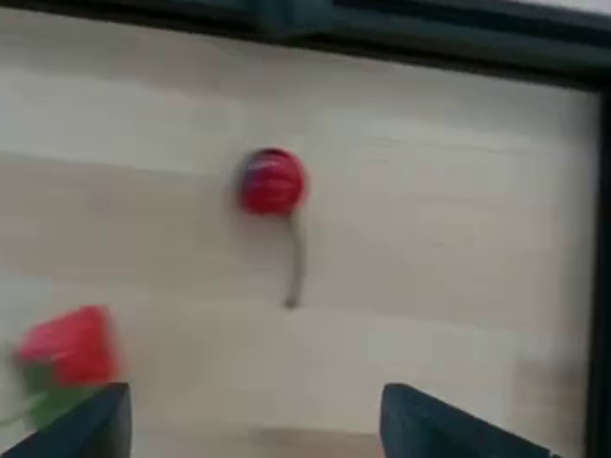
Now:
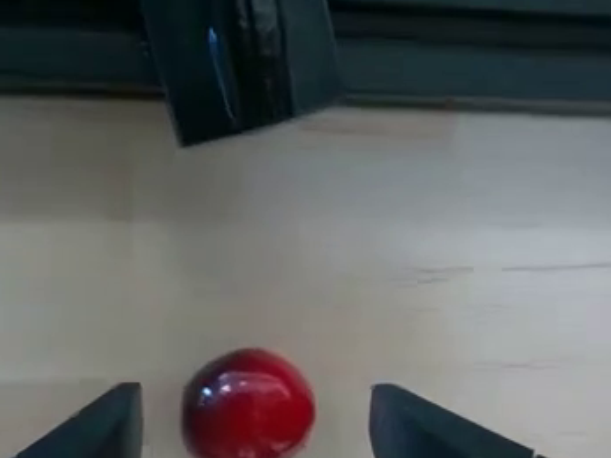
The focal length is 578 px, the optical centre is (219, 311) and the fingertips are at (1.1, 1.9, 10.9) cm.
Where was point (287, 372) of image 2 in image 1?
[299, 162]
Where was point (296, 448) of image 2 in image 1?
[296, 204]
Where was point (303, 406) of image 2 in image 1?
[303, 183]
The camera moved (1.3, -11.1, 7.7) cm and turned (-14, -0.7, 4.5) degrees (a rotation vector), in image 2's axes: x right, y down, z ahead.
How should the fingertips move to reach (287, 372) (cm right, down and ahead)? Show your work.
Match in image 1: (299, 162)
Lens distortion: small
Corrected for the turn = (299, 162) rotated by (14, 0.7, -4.5) degrees = (296, -10)
Disparity in y = -10 − 372 = -382 px
Pixels from centre = -10 − 311 = -321 px
Depth = (focal length × move down − pixels from centre × move ahead) ÷ disparity = (578 × (-11.1) − (-321) × 7.7) ÷ (-382) = (-6415.8 − (-2471.7)) ÷ (-382) = -3944.1 ÷ (-382) = 10.3 cm
Right of the camera = (x − centre x) × depth ÷ focal length = (287 − 219) × 10.3 ÷ 578 = 1.2 cm
Down from the camera = (y − centre y) × depth ÷ focal length = (372 − 311) × 10.3 ÷ 578 = 1.1 cm
From the fingertips = (right, down, depth) − fingertips = (1.2, 1.1, 10.3) − (1.1, 1.9, 10.9) = (0.1, -0.8, -0.6) cm
Between the fingers? yes
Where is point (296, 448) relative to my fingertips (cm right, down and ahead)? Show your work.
Match in image 1: (296, 204)
Lens distortion: small
Corrected for the turn = (296, 204) rotated by (14, 0.7, -4.5) degrees = (295, 41)
Disparity in y = 41 − 448 = -407 px
Pixels from centre = 41 − 311 = -270 px
Depth = (focal length × move down − pixels from centre × move ahead) ÷ disparity = (578 × (-11.1) − (-270) × 7.7) ÷ (-407) = (-6415.8 − (-2079)) ÷ (-407) = -4336.8 ÷ (-407) = 10.7 cm
Right of the camera = (x − centre x) × depth ÷ focal length = (296 − 219) × 10.7 ÷ 578 = 1.4 cm
Down from the camera = (y − centre y) × depth ÷ focal length = (448 − 311) × 10.7 ÷ 578 = 2.5 cm
From the fingertips = (right, down, depth) − fingertips = (1.4, 2.5, 10.7) − (1.1, 1.9, 10.9) = (0.3, 0.6, -0.2) cm
Between the fingers? yes
